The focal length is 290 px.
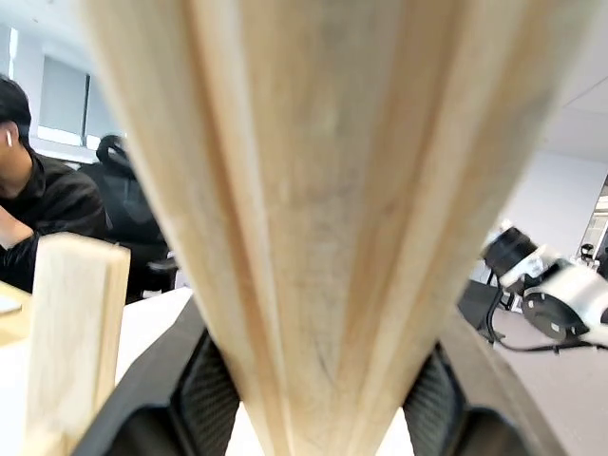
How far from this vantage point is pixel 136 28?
0.110 ft

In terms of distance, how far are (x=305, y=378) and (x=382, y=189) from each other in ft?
0.145

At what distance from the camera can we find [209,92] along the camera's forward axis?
3.6 centimetres

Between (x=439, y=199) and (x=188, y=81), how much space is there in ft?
0.121

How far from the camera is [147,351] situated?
6.0cm

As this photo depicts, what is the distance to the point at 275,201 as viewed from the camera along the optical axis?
4.2cm

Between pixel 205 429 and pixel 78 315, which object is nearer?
pixel 205 429

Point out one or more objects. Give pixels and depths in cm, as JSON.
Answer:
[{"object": "wooden leg", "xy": [313, 218], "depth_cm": 4.3}]

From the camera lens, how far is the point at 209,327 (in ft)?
0.198

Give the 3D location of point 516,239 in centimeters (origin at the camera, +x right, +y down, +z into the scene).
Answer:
(25.0, -1.4, 35.8)

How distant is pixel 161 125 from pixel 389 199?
1.29 inches

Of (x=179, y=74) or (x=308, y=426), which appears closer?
(x=179, y=74)

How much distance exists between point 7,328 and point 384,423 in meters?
0.679

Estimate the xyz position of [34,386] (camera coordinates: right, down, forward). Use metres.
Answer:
(-0.149, 0.072, 0.151)

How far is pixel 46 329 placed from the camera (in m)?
0.149

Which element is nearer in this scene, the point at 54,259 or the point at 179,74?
the point at 179,74

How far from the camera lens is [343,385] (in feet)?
0.209

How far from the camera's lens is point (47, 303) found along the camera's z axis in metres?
0.148
